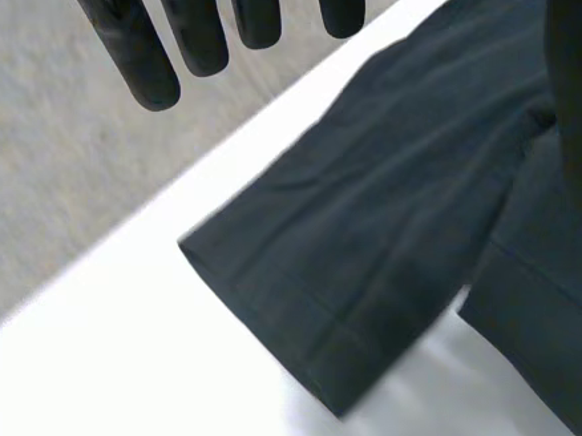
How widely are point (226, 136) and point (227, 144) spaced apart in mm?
38

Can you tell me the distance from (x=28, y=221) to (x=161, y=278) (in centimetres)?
28.7

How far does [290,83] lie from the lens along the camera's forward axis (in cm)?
75.1

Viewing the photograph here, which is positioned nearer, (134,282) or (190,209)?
(134,282)

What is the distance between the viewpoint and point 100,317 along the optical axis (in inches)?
18.87

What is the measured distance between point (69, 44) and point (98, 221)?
0.22m

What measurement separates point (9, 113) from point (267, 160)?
0.32 meters

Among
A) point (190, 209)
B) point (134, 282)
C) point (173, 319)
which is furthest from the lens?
point (190, 209)

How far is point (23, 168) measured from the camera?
2.139ft

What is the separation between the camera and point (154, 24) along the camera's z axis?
2.174 ft

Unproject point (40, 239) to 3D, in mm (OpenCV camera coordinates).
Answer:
(-309, 26, 681)

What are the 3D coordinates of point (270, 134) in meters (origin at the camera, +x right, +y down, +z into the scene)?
(-0.024, -0.099, 0.621)

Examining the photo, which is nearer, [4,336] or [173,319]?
[173,319]

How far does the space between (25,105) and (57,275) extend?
0.706 ft

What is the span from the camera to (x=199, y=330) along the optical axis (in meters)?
0.38

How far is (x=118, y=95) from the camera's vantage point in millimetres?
669

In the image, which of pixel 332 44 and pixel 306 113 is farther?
pixel 332 44

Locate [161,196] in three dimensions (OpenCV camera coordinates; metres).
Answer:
(-0.169, -0.030, 0.704)

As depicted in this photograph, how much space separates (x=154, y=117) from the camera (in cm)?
69.3

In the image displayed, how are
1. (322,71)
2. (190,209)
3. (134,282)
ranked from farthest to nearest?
(322,71), (190,209), (134,282)

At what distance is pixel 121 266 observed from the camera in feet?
1.86

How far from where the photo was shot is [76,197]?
0.68 m

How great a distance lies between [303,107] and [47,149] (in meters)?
0.31
